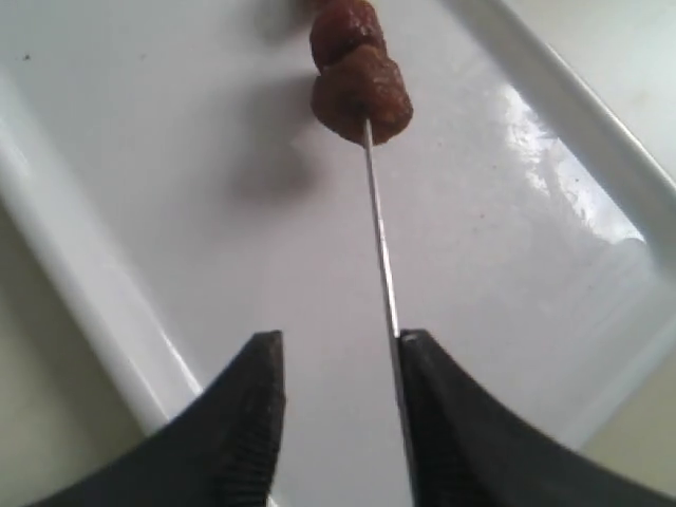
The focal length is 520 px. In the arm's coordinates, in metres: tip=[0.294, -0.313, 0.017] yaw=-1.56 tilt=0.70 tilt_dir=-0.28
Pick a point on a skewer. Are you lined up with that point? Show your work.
Skewer: at (378, 224)
Spot straight below the gripper: (310, 374)
Error right in the image ≈ 0.023 m
Error up in the image ≈ 0.050 m
Image right, in the arm's axes = (cos(yaw), sin(yaw)) = (cos(-1.56), sin(-1.56)) = (0.011, -1.000)
Image up, in the arm's axes = (-sin(yaw), cos(yaw)) = (1.000, 0.011)
Move = error right * image right + error up * image up = 0.023 * (0.011, -1.000) + 0.050 * (1.000, 0.011) = (0.050, -0.022) m
Goal = tip + move = (0.294, -0.313) + (0.050, -0.022) = (0.344, -0.335) m
Length of the move = sqrt(0.050^2 + (-0.022)^2) = 0.055 m
Lined up (within 0.02 m)? 0.055 >= 0.02, so no
